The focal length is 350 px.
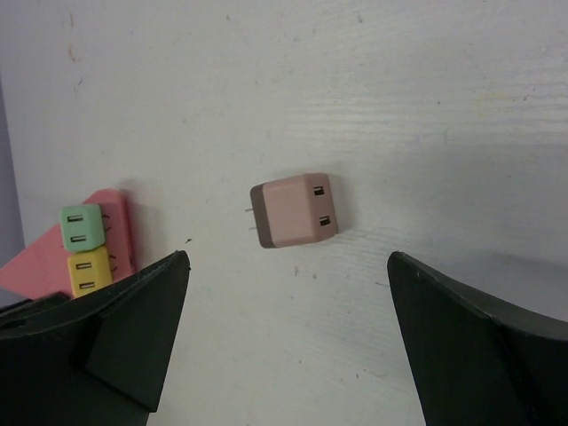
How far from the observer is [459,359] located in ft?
0.283

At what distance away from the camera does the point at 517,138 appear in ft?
0.497

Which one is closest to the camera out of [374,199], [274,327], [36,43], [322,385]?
[374,199]

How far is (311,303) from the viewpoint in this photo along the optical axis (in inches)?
9.36

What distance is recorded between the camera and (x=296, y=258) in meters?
0.240

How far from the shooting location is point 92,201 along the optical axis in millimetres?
355

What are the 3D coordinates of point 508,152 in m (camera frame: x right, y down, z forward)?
(0.097, -0.030, 0.155)

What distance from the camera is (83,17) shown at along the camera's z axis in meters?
0.378

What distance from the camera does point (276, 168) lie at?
0.239 meters

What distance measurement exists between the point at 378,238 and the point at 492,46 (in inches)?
4.21

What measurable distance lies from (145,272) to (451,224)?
0.142m

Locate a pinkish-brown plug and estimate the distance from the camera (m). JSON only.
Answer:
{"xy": [295, 209], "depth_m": 0.202}

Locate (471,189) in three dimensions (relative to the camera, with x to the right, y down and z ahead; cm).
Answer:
(8.7, -1.4, 16.6)

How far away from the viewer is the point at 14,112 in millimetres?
574

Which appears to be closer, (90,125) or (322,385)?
(322,385)

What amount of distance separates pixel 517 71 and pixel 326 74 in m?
0.098

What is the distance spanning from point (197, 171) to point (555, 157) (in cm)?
24.2

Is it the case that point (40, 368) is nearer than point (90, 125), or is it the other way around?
point (40, 368)
